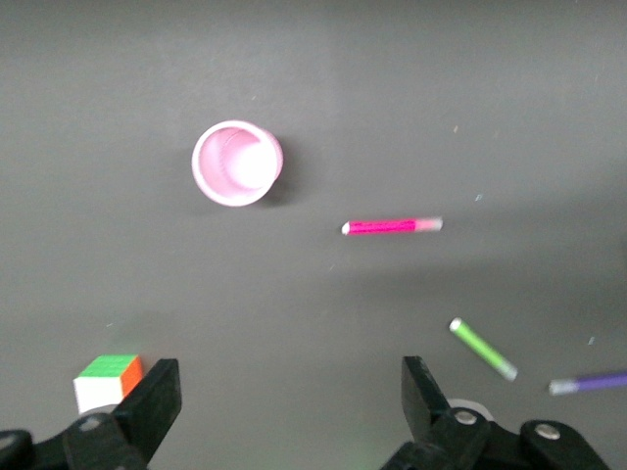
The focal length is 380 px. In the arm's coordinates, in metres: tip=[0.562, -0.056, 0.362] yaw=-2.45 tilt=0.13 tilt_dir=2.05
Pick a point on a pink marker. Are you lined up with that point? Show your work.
Pink marker: at (356, 227)
Spot straight below the gripper: (316, 226)
Error right in the picture ≈ 0.054 m
Error up in the picture ≈ -0.001 m
Picture right, in the arm's axes = (cos(yaw), sin(yaw)) = (cos(-2.45), sin(-2.45)) = (-0.770, -0.638)
Picture up, in the arm's axes = (-sin(yaw), cos(yaw)) = (0.638, -0.770)
Move = error right * picture right + error up * picture up = 0.054 * (-0.770, -0.638) + (-0.001) * (0.638, -0.770) = (-0.042, -0.034) m
Target = tip + move = (0.562, -0.056) + (-0.042, -0.034) = (0.520, -0.090) m
Distance to move = sqrt((-0.042)^2 + (-0.034)^2) = 0.054 m
Lined up (within 0.02 m)? 0.054 >= 0.02, so no
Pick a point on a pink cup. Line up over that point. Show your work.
Pink cup: at (238, 156)
Spot straight below the gripper: (316, 226)
Error right in the picture ≈ -0.101 m
Error up in the picture ≈ 0.096 m
Picture right, in the arm's axes = (cos(yaw), sin(yaw)) = (cos(-2.45), sin(-2.45)) = (-0.770, -0.638)
Picture up, in the arm's axes = (-sin(yaw), cos(yaw)) = (0.638, -0.770)
Move = error right * picture right + error up * picture up = -0.101 * (-0.770, -0.638) + 0.096 * (0.638, -0.770) = (0.139, -0.009) m
Target = tip + move = (0.562, -0.056) + (0.139, -0.009) = (0.701, -0.065) m
Distance to move = sqrt(0.139^2 + (-0.009)^2) = 0.139 m
Lined up before the move (within 0.02 m)? 0.139 >= 0.02, so no
